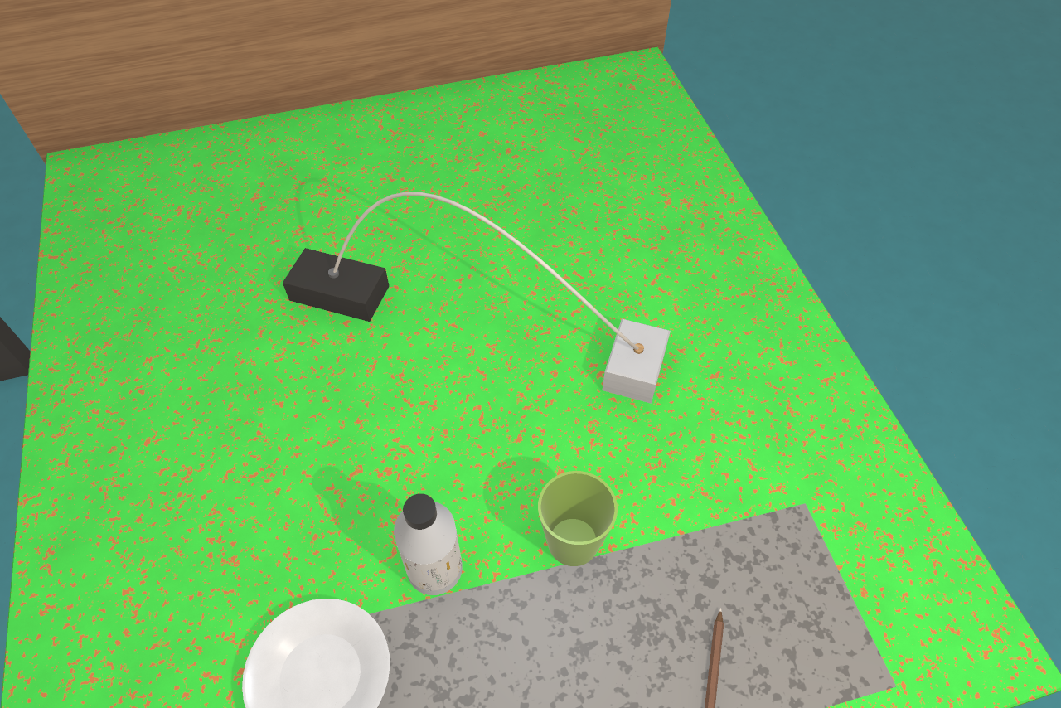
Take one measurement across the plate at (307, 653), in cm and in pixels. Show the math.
True span ~ 13.7 cm
Edge pixels: (249, 653), (389, 653)
Span in the image = 389 - 249 = 140 px
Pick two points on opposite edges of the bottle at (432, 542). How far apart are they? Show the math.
True span ~ 5.5 cm
Edge pixels: (399, 551), (456, 537)
Span in the image = sqrt((456 - 399)**2 + (551 - 537)**2) = 59 px
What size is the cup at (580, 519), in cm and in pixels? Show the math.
True span ~ 9.1 cm
Edge pixels: (567, 471), (592, 558)
Span in the image = sqrt((592 - 567)**2 + (558 - 471)**2) = 91 px
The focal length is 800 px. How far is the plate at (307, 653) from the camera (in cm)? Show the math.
Distance from the camera = focal length * true span / span in the image = 800 * 13.7 / 140 = 78.3 cm
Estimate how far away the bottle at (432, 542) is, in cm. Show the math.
Distance from the camera = focal length * true span / span in the image = 800 * 5.5 / 59 = 74.6 cm
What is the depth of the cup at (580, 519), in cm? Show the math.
Distance from the camera = focal length * true span / span in the image = 800 * 9.1 / 91 = 80.0 cm
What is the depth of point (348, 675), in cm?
78.6
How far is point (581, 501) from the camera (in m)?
0.855
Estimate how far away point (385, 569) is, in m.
0.852
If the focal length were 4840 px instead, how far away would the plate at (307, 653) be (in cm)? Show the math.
Distance from the camera = focal length * true span / span in the image = 4840 * 13.7 / 140 = 473.6 cm
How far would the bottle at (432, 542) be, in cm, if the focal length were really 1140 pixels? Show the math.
Distance from the camera = focal length * true span / span in the image = 1140 * 5.5 / 59 = 106.3 cm
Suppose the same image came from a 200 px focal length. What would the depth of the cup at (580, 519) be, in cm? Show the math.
Distance from the camera = focal length * true span / span in the image = 200 * 9.1 / 91 = 20.0 cm
